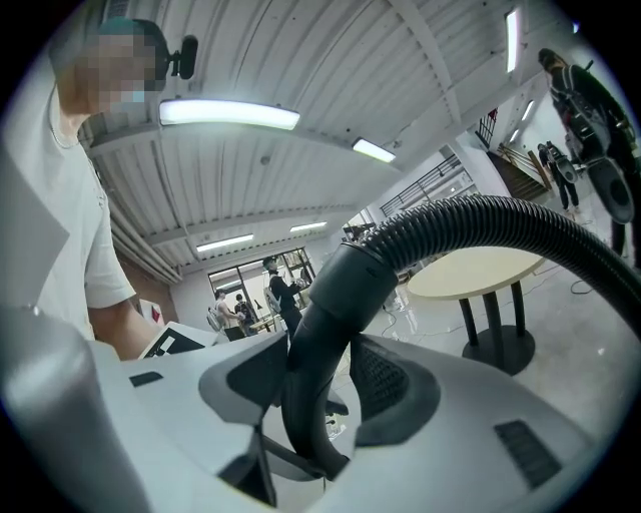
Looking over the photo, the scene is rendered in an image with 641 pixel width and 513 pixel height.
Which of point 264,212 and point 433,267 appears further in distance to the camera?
point 264,212

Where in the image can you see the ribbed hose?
[501, 225]

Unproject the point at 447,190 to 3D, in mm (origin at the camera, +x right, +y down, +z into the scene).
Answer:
(2929, -1595, 2675)

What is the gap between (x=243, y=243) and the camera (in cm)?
400.6

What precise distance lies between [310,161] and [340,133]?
2.176 feet

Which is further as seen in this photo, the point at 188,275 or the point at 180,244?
the point at 188,275

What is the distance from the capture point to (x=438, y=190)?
282.0cm

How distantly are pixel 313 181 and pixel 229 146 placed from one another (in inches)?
69.00

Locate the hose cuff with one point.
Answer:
[336, 300]

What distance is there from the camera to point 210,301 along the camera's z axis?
11.866 feet

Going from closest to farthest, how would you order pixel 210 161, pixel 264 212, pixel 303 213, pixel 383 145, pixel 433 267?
pixel 433 267
pixel 210 161
pixel 383 145
pixel 264 212
pixel 303 213

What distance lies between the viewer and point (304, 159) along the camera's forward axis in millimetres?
2200

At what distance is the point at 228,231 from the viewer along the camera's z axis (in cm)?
312.6

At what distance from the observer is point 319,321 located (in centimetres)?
9.6

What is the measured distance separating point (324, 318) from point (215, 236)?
3.808 metres

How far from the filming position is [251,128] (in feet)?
3.815

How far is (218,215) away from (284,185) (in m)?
1.371

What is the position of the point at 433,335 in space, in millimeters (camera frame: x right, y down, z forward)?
(1199, 784, 1277)

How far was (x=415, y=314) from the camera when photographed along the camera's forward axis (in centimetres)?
191.5
